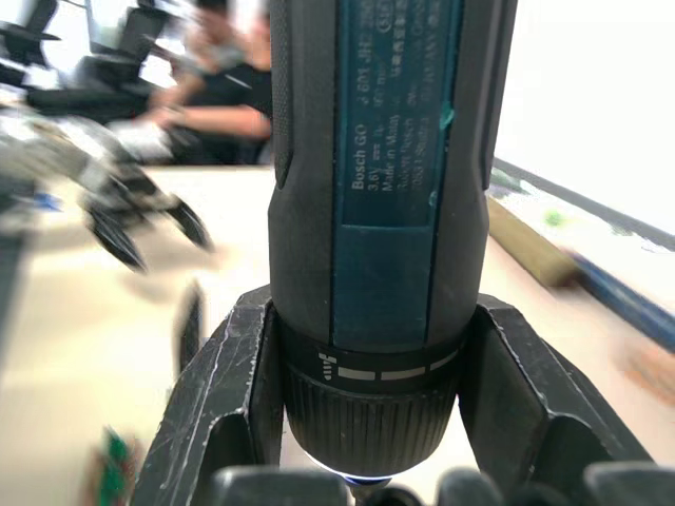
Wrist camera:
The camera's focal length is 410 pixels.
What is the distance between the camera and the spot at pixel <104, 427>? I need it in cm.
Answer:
26.2 cm.
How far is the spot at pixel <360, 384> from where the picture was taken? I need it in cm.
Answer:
Depth: 6.9 cm.
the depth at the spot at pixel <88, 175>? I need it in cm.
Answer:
Its depth is about 38.8 cm.
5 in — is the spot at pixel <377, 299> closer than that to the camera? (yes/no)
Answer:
Yes
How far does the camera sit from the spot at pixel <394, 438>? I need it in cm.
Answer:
The camera is 7.7 cm from the spot at pixel <394, 438>.
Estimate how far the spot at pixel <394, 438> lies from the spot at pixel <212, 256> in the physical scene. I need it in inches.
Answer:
Around 16.1 in, point to point.
